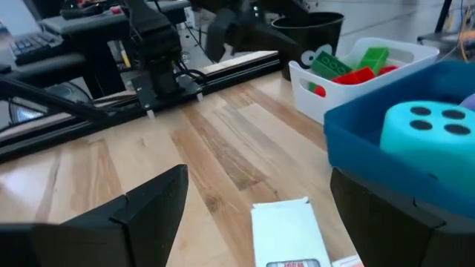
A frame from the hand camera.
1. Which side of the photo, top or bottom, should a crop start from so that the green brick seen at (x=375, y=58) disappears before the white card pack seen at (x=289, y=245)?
top
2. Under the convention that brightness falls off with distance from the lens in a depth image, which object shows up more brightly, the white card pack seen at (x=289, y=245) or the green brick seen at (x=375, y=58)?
the white card pack
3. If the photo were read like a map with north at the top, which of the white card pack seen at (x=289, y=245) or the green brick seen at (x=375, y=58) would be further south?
the white card pack
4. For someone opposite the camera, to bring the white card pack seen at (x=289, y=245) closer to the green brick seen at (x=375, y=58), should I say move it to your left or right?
left
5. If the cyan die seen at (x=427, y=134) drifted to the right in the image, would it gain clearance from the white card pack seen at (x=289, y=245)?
yes
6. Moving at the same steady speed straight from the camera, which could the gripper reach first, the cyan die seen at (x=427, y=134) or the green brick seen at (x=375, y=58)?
the cyan die
